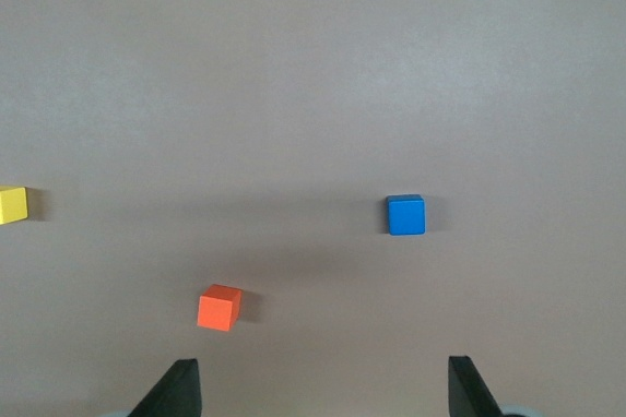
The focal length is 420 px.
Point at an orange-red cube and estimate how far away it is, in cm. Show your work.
Position in the image: (220, 304)
Edge pixels: (215, 328), (222, 286)
Size in the image = sqrt((222 - 215)^2 + (328 - 286)^2) = 43 px
Physical size ≈ 6.4 cm
Distance from the camera = focal length * physical size / size in the image = 420 * 6.4 / 43 = 62.5 cm
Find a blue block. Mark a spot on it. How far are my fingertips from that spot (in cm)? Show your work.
Where the fingertips would meet: pixel (324, 364), depth ≈ 16.4 cm
Blue block: pixel (406, 209), depth ≈ 58.6 cm
Forward = object depth - fingertip depth = 58.6 - 16.4 = 42.2 cm
Right of the fingertips ≈ 8.6 cm
Down from the fingertips ≈ -6.1 cm
Straight-line distance = sqrt(forward^2 + right^2 + down^2) = sqrt(42.2^2 + 8.6^2 + (-6.1)^2) = 43.5 cm
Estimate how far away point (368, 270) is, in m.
0.657
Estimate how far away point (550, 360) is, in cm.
67.2
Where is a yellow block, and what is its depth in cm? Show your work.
Position in the image: (13, 197)
Edge pixels: (14, 187), (14, 221)
Size in the image = 221 - 187 = 34 px
Physical size ≈ 5.2 cm
Distance from the camera = focal length * physical size / size in the image = 420 * 5.2 / 34 = 64.2 cm
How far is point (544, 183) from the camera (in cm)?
61.9
